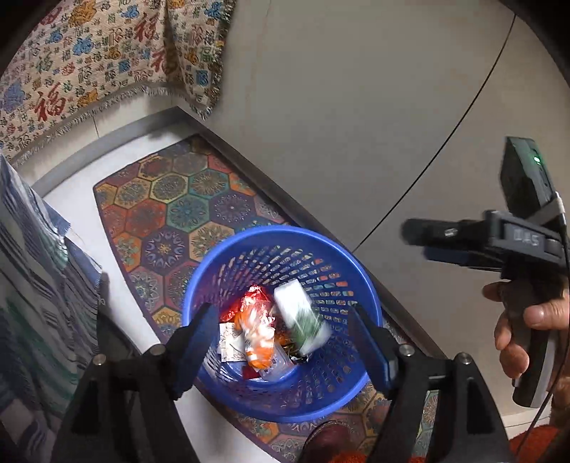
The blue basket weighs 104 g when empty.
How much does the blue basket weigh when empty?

The blue basket weighs 104 g when empty.

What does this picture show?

A gripper is held over a round blue basket with a few packets in it, standing on a hexagon-patterned mat, with a patterned cloth at the upper left and a hand holding another black device at the right.

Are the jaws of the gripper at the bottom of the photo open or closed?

The jaws at the bottom of the photo are open.

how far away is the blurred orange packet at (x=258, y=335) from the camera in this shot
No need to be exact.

0.36 metres.

